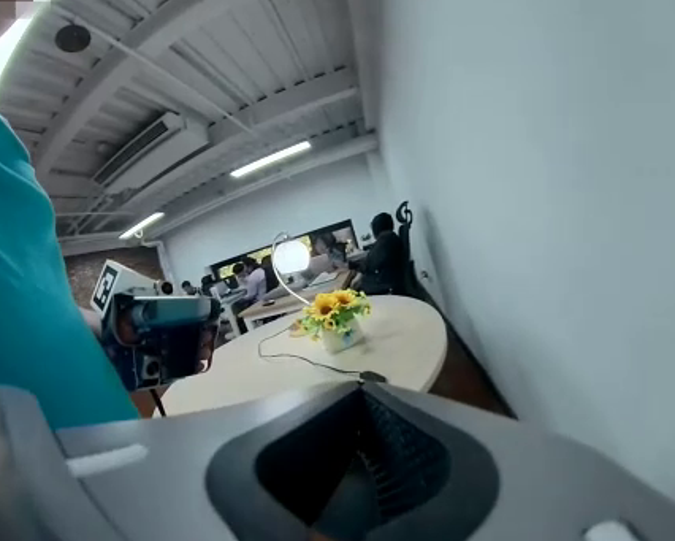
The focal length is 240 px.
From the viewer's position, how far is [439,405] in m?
0.08

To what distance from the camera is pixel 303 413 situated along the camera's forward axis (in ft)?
0.27

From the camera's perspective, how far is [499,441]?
5.5 centimetres

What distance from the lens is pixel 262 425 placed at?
73 mm

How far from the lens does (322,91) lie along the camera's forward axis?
9.354ft

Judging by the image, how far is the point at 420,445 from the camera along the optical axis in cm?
6.7

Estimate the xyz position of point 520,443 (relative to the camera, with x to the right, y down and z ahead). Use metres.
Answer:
(0.052, 0.053, 0.052)

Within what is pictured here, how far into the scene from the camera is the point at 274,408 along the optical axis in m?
0.09

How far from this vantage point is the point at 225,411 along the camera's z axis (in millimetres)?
80

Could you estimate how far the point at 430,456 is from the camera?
0.06 meters
